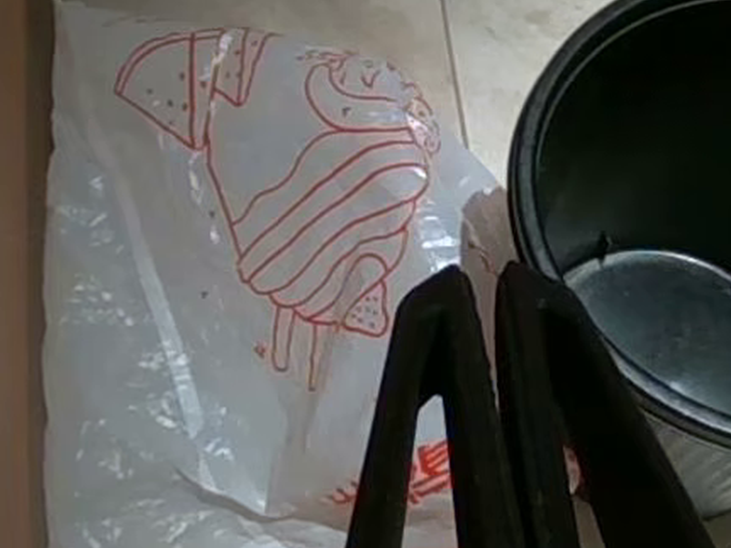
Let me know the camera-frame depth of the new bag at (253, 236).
That's 25.6 inches.
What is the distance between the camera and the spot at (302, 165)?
Close to 24.9 inches.
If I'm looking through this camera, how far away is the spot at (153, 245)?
It's about 26.7 inches away.
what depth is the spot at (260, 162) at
25.6 inches or so.
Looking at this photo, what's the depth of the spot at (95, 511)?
The depth is 23.7 inches.
